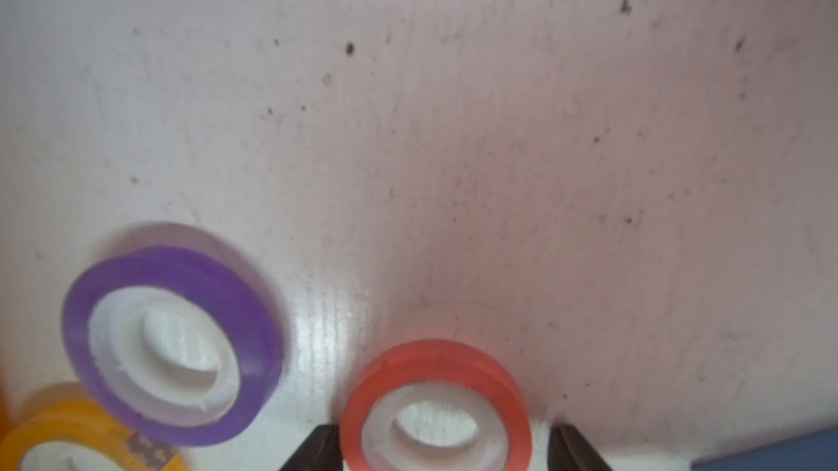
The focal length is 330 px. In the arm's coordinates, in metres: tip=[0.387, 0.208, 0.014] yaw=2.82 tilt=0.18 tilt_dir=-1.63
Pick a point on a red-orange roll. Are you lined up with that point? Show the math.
Red-orange roll: pixel (434, 361)
Where the gripper would land: (458, 439)
Gap right in the image ≈ -0.006 m
Gap up in the image ≈ 0.028 m
Image right, in the arm's axes = (cos(yaw), sin(yaw)) = (cos(2.82), sin(2.82)) = (-0.949, 0.316)
Image up, in the arm's axes = (-sin(yaw), cos(yaw)) = (-0.316, -0.949)
Move = gap right * image right + gap up * image up = -0.006 * (-0.949, 0.316) + 0.028 * (-0.316, -0.949) = (-0.003, -0.028) m
New position = tip + move = (0.387, 0.208) + (-0.003, -0.028) = (0.384, 0.180) m
Length of the move = sqrt((-0.003)^2 + (-0.028)^2) = 0.028 m
Lined up (within 0.02 m)? 0.028 >= 0.02, so no
